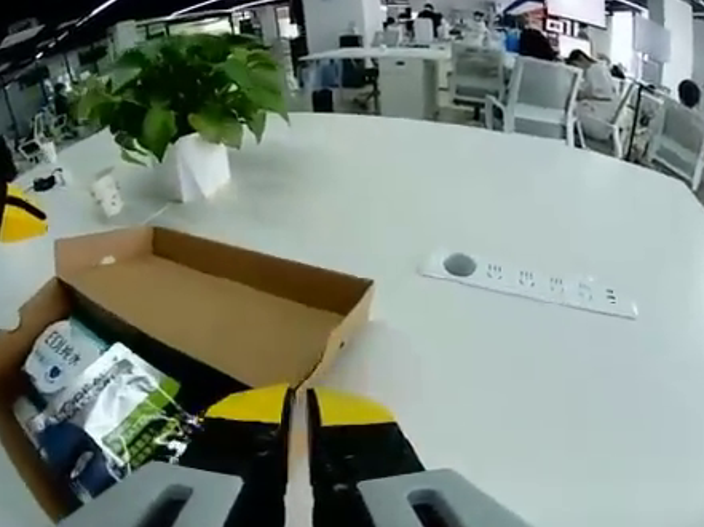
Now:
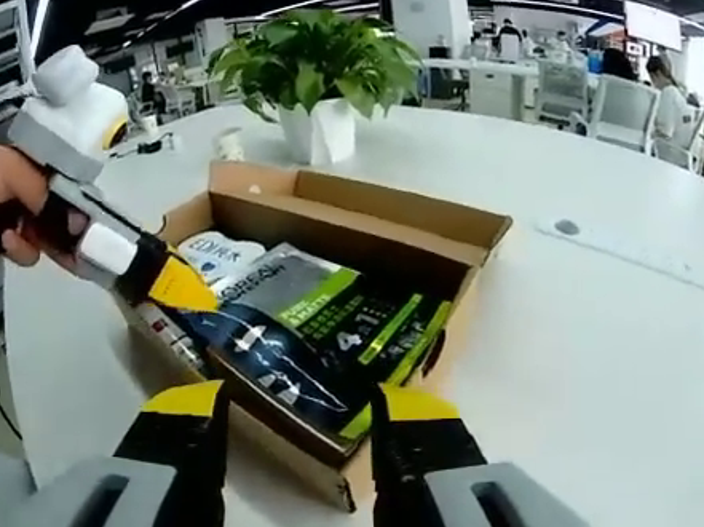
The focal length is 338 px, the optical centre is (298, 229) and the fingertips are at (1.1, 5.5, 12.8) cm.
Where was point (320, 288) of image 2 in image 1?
[142, 405]
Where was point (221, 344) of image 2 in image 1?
[63, 466]
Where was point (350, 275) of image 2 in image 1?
[172, 388]
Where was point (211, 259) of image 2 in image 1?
[58, 362]
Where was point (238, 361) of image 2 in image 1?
[75, 486]
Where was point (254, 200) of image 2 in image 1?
[102, 281]
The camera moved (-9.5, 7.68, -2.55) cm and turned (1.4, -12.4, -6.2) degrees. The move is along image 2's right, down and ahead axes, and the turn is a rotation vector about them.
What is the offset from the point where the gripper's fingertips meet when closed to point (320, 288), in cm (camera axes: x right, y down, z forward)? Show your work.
Same point in image 1: (142, 405)
Lens distortion: too large to triangulate
Depth: about 24.0 cm
Right of the camera = (x - centre x) * depth / focal length = (320 - 298) * 24.0 / 338 = 1.6 cm
Down from the camera = (y - centre y) * depth / focal length = (288 - 229) * 24.0 / 338 = 4.2 cm
From the fingertips = (right, down, depth) - fingertips = (1.6, 4.2, 24.0) - (1.1, 5.5, 12.8) = (0.5, -1.3, 11.2) cm
Would the fingertips close on that exact spot? no
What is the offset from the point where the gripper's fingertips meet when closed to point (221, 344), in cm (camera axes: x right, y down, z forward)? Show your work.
Same point in image 1: (63, 466)
Lens distortion: too large to triangulate
Depth: about 19.7 cm
Right of the camera: about -4.8 cm
Down from the camera: about 7.1 cm
From the fingertips = (right, down, depth) - fingertips = (-4.8, 7.1, 19.7) - (1.1, 5.5, 12.8) = (-5.9, 1.6, 6.9) cm
Would the fingertips close on that exact spot? no
